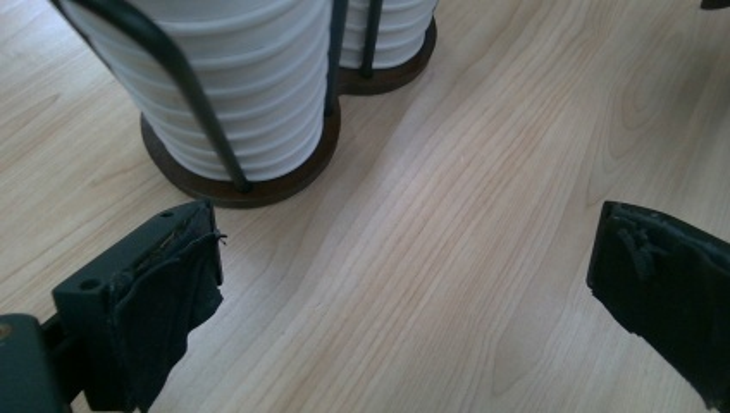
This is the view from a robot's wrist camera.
Report the depth value at the spot at pixel (216,64).
11.3 cm.

How far does the camera sit from the spot at pixel (253,210)?
19.8 cm.

The spot at pixel (271,112) further away than the spot at pixel (522,381)? Reply YES or NO.
NO.

the spot at pixel (708,66) vs the spot at pixel (216,49), which is further away
The spot at pixel (708,66).

Checking: how far is the spot at pixel (40,129) from my camera right now?
20.0 cm.

